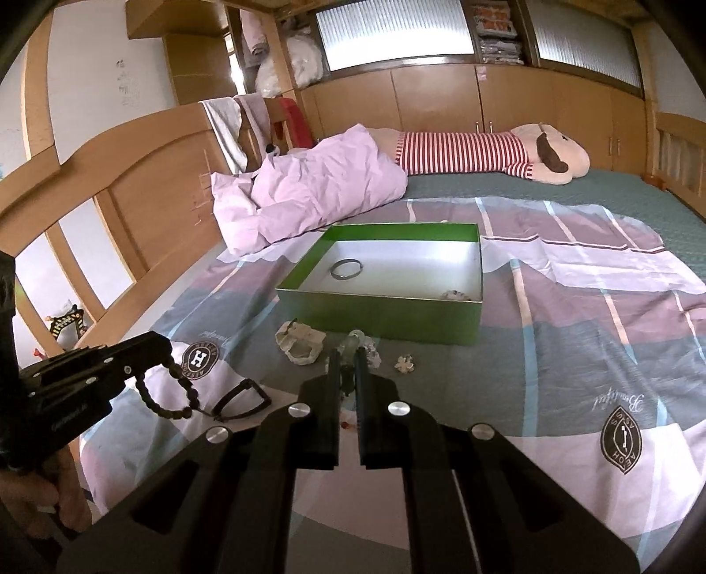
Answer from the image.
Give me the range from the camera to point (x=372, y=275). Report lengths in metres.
approx. 0.478 metres

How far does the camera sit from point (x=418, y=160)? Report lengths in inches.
approx. 36.1 inches

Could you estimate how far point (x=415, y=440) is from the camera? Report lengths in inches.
approx. 2.3 inches

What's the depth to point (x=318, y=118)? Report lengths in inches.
approx. 44.6 inches

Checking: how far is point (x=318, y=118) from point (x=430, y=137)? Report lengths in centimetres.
approx. 56.5 centimetres

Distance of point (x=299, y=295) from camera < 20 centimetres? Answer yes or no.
no

